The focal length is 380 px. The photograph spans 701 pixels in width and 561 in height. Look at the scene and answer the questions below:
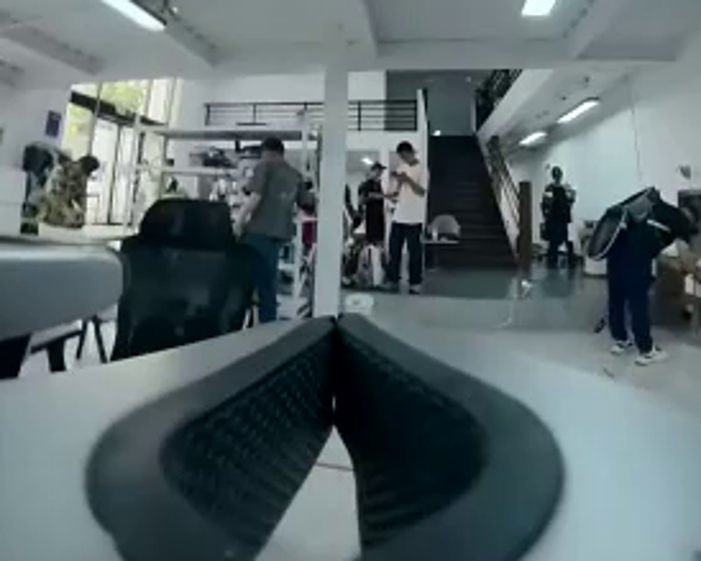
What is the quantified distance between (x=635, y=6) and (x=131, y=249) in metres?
3.859

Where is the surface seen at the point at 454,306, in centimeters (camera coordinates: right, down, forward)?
(96.0, 26.4, 372.4)

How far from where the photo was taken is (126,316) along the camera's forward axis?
1.263 metres

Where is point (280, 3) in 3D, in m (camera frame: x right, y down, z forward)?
(-0.602, -2.234, 2.594)

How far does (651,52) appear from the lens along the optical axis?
284.0cm

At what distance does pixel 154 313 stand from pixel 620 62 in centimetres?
430.5

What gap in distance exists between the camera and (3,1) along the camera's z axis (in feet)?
7.213

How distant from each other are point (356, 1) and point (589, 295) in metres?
3.441

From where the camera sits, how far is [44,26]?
9.203ft

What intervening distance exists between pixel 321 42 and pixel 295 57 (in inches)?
12.82

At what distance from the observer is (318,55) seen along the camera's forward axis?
3.465 m

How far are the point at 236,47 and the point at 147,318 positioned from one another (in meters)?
3.447

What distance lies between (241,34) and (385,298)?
9.748 ft

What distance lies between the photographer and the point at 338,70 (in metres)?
3.503

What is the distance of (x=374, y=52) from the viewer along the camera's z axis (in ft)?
10.725

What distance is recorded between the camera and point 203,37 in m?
3.253

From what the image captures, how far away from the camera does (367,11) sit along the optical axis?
2.468m

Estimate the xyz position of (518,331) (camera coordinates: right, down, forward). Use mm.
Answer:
(1515, 528, 3584)
